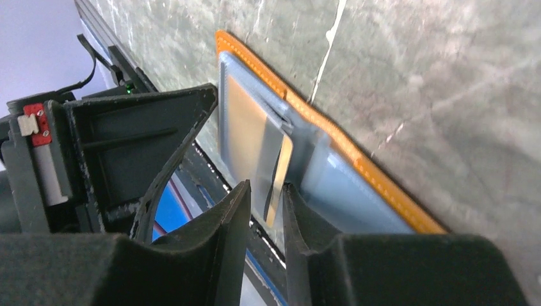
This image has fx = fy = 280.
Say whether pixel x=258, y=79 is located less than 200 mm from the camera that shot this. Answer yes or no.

Yes

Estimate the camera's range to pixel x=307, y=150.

In camera coordinates, pixel x=307, y=150 has a depth of 124 mm.

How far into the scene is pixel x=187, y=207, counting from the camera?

Seen from the camera, pixel x=187, y=207 lies at a depth of 447 mm.

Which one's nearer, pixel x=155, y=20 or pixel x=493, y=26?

Comparing pixel x=155, y=20 and pixel x=493, y=26, the smaller distance from the camera belongs to pixel x=493, y=26.

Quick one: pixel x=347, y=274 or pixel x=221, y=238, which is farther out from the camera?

Seen from the camera, of pixel x=221, y=238 and pixel x=347, y=274 the further one is pixel x=221, y=238.

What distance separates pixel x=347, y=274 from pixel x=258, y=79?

The Euclidean distance from pixel x=347, y=274 to pixel x=258, y=79 measures 113 mm.

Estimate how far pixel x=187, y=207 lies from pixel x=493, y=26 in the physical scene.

The distance separating pixel x=493, y=26 and pixel x=187, y=207 is roughly 443 mm.

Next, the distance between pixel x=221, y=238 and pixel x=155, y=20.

The actual distance between pixel x=221, y=238 and pixel x=155, y=20 is close to 217 mm.

